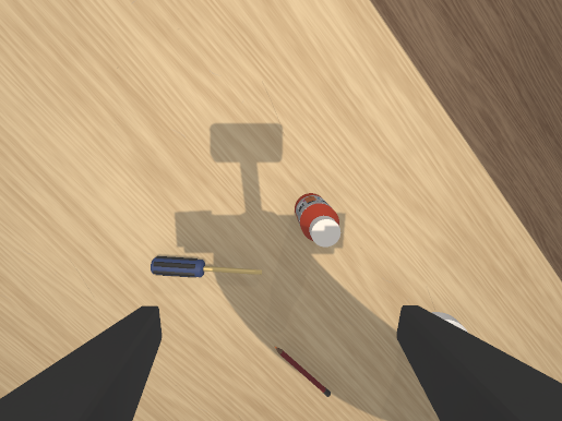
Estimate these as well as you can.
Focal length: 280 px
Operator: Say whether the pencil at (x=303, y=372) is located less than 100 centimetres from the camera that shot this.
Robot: yes
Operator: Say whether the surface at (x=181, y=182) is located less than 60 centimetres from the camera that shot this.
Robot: yes
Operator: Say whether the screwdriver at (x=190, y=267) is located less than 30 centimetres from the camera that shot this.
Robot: no
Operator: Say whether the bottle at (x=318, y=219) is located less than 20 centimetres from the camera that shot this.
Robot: no
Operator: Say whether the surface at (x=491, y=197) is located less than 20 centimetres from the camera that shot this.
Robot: no
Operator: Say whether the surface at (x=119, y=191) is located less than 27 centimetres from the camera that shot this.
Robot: no
